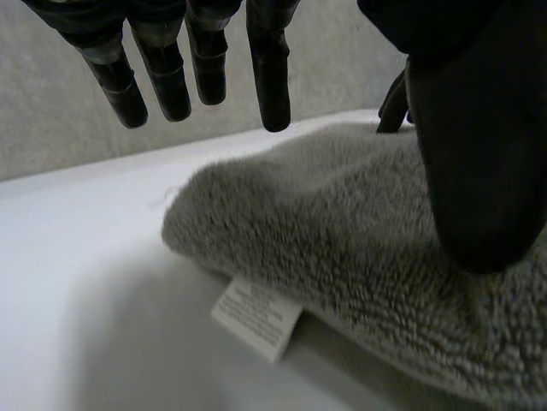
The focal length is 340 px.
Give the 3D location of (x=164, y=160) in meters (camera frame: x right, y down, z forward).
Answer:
(-0.199, -0.087, 0.608)

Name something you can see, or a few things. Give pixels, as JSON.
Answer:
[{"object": "white care label", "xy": [257, 318]}, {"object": "towel", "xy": [342, 231]}]

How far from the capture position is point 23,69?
1.720ft

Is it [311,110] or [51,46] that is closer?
[51,46]

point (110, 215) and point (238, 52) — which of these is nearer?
point (110, 215)

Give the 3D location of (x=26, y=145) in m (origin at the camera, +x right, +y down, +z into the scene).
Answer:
(-0.411, -0.103, 0.550)

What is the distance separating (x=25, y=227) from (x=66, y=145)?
0.223 m

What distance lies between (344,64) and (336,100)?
0.092 m

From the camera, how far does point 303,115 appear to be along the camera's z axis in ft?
2.752

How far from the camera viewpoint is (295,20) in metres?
0.762

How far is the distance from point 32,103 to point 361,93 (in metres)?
0.756

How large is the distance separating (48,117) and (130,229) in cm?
31.7

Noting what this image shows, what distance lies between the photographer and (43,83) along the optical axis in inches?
21.33

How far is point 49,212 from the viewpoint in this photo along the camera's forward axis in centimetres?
44.2

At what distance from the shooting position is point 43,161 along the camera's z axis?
568mm

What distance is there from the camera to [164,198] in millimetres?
466

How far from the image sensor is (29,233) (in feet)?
1.307

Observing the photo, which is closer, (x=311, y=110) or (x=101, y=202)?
(x=101, y=202)
